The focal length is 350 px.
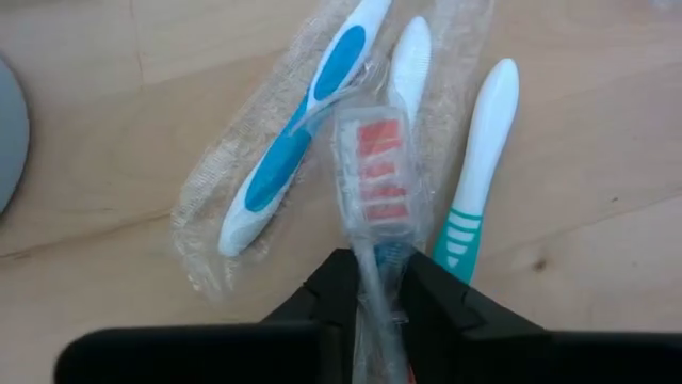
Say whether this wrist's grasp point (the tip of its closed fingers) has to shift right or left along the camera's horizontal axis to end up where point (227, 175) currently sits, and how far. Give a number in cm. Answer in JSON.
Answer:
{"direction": "left", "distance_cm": 4.7}

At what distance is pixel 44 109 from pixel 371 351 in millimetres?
133

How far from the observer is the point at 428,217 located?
108 millimetres

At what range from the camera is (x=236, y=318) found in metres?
0.104

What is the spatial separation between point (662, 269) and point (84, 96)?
0.205 m

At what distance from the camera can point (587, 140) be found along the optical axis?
4.85 inches

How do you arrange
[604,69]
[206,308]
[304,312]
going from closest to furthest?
[304,312] < [206,308] < [604,69]

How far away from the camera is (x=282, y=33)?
127mm

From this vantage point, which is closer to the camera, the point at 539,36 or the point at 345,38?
the point at 345,38

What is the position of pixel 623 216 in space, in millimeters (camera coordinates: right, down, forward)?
(96, 7, 117)

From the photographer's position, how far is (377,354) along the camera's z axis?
93mm

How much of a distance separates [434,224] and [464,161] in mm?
22

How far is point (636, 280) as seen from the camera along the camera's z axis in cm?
11.2

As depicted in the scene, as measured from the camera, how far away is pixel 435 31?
0.122 meters

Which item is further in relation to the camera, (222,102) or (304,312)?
(222,102)

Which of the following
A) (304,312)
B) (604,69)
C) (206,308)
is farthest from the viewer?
(604,69)

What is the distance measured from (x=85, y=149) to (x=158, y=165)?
0.026 meters

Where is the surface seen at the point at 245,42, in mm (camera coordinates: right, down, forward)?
(-36, -57, 126)

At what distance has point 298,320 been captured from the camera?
0.061m

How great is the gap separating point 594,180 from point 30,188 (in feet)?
0.621

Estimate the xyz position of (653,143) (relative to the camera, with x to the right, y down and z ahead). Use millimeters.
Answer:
(113, -19, 124)

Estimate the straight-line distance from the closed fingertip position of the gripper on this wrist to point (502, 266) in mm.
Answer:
41

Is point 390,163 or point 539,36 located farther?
point 539,36

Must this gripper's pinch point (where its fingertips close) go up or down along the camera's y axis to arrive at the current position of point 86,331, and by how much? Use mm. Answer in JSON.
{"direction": "down", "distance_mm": 21}

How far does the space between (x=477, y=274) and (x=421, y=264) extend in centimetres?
3.0

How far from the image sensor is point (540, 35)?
133 mm

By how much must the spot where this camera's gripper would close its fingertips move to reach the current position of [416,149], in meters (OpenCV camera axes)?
(0.013, -0.034, 0.000)
